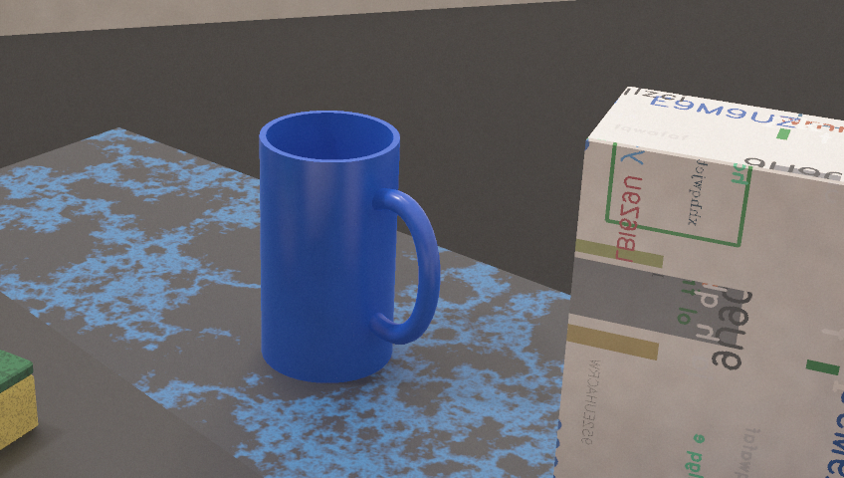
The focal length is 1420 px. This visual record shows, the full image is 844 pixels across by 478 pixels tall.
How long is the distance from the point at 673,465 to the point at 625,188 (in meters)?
0.107

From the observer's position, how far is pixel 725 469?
1.656 ft

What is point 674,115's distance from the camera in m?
0.497

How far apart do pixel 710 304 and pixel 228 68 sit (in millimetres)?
3100

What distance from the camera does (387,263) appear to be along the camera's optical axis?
676mm

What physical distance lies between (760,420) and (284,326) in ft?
0.858

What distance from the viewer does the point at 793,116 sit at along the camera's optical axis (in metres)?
0.501

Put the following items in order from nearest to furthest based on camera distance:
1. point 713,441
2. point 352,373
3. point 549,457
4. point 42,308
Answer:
point 713,441 → point 549,457 → point 352,373 → point 42,308

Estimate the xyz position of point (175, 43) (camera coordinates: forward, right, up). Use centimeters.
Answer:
(365.3, -63.2, 50.2)

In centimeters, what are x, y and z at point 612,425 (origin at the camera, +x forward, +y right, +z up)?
(51.4, 6.9, -6.7)

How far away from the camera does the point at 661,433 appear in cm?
50.8

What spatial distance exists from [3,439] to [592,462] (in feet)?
0.856

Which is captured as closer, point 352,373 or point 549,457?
point 549,457

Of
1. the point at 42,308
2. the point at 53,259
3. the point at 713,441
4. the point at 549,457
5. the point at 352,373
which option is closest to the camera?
the point at 713,441

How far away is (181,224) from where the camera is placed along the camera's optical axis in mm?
837

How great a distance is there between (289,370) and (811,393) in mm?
284

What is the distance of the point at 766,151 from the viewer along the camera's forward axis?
18.47 inches

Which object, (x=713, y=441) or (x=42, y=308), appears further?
(x=42, y=308)

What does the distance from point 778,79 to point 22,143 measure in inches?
72.81

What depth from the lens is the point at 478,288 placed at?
0.779 m

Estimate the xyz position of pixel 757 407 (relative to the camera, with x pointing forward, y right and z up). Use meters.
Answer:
(0.490, 0.116, -0.058)

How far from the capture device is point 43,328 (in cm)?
71.7
